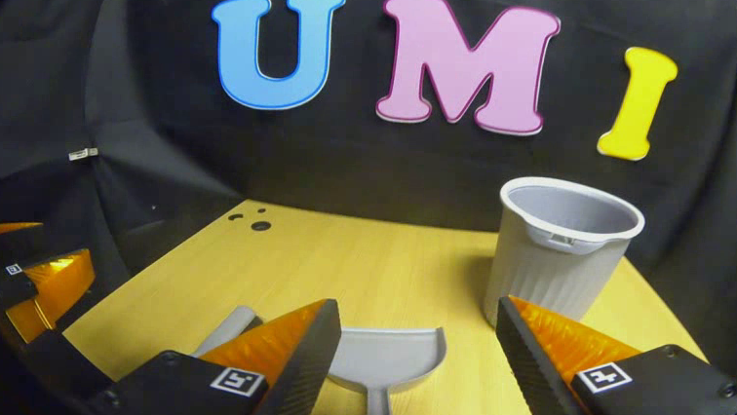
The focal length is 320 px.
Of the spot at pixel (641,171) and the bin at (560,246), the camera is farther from the spot at pixel (641,171).
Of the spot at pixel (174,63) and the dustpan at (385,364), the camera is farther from the spot at pixel (174,63).
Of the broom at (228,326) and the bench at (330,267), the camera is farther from the bench.
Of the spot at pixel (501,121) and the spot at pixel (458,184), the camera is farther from the spot at pixel (458,184).
